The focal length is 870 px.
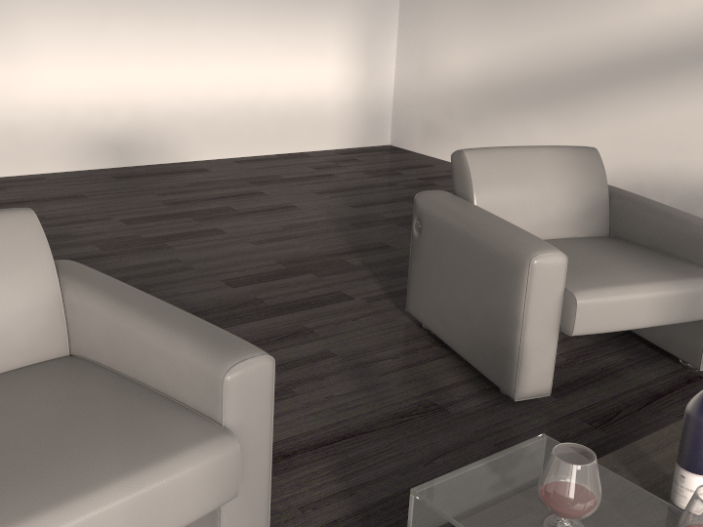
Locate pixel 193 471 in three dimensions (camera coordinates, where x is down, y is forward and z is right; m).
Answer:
(0.40, 1.68, -0.30)

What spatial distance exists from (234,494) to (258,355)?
28cm

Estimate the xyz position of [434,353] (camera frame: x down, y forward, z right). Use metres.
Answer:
(0.33, 3.20, 0.31)

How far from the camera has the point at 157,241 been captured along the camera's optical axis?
14.2 ft

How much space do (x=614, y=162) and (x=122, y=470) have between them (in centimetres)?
449

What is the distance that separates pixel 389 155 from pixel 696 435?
5157mm

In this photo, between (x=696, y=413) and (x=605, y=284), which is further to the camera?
(x=605, y=284)

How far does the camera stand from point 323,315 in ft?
11.5

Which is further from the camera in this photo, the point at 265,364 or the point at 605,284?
the point at 605,284

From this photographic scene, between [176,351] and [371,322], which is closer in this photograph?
[176,351]

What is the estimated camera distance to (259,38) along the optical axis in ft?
20.3

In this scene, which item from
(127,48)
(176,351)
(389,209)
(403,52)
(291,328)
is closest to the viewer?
(176,351)

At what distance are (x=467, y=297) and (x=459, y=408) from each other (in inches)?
16.0

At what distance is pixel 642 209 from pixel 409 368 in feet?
3.67

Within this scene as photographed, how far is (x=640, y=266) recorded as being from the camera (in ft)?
9.69

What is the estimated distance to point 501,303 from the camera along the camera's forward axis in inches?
110

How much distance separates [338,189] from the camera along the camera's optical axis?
5.57 metres

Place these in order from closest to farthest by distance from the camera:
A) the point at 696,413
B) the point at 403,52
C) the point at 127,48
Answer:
1. the point at 696,413
2. the point at 127,48
3. the point at 403,52

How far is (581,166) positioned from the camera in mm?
3424

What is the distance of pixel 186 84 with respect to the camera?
5.94m

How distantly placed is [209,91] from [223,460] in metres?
4.67

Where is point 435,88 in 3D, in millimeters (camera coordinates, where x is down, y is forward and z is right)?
(-1365, 6662, 658)

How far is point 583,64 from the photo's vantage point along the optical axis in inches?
217
